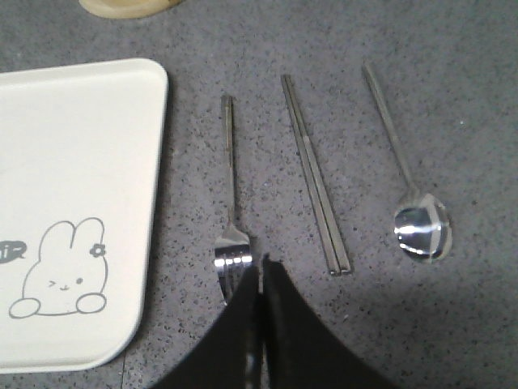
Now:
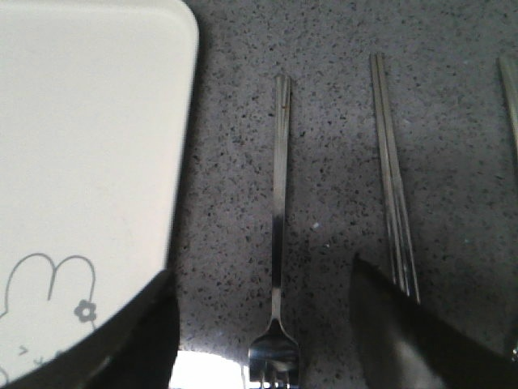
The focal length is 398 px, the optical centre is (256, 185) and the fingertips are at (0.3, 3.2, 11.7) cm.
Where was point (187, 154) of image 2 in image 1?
[165, 148]
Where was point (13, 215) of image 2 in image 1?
[43, 201]
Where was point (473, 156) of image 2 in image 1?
[354, 120]
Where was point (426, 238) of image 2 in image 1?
[331, 169]
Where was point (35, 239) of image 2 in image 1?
[59, 213]
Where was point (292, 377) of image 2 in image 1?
[246, 255]
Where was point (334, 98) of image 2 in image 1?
[261, 102]
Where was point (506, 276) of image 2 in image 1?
[386, 182]
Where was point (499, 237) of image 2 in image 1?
[378, 161]
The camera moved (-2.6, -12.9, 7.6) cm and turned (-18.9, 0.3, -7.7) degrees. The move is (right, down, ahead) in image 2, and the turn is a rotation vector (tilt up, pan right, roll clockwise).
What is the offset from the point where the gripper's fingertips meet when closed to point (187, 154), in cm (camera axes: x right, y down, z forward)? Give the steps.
Match in image 1: (165, 148)
Lens distortion: small
Corrected for the turn = (165, 148) rotated by (18.9, -0.3, 7.7) degrees = (170, -8)
Shift in y = -8 − 154 = -162 px
Pixels from centre = -8 − 185 = -193 px
Depth = (focal length × move down − pixels from centre × move ahead) ÷ shift = (398 × (-12.9) − (-193) × 7.6) ÷ (-162) = (-5134.2 − (-1466.8)) ÷ (-162) = -3667.4 ÷ (-162) = 22.6 cm
Right of the camera = (x − centre x) × depth ÷ focal length = (187 − 256) × 22.6 ÷ 398 = -3.9 cm
Down from the camera = (y − centre y) × depth ÷ focal length = (154 − 185) × 22.6 ÷ 398 = -1.8 cm
Offset = (right, down, depth) − fingertips = (-3.9, -1.8, 22.6) − (0.3, 3.2, 11.7) = (-4.2, -5.0, 10.9) cm
Between the fingers? no
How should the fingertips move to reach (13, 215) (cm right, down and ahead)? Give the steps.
Match in image 1: (43, 201)
Lens distortion: small
Corrected for the turn = (43, 201) rotated by (18.9, -0.3, 7.7) degrees = (37, 35)
Shift in y = 35 − 215 = -180 px
Pixels from centre = 35 − 185 = -150 px
Depth = (focal length × move down − pixels from centre × move ahead) ÷ shift = (398 × (-12.9) − (-150) × 7.6) ÷ (-180) = (-5134.2 − (-1140)) ÷ (-180) = -3994.2 ÷ (-180) = 22.2 cm
Right of the camera ≈ -13.4 cm
Down from the camera ≈ 1.7 cm
Offset = (right, down, depth) − fingertips = (-13.4, 1.7, 22.2) − (0.3, 3.2, 11.7) = (-13.7, -1.5, 10.5) cm
Between the fingers? no
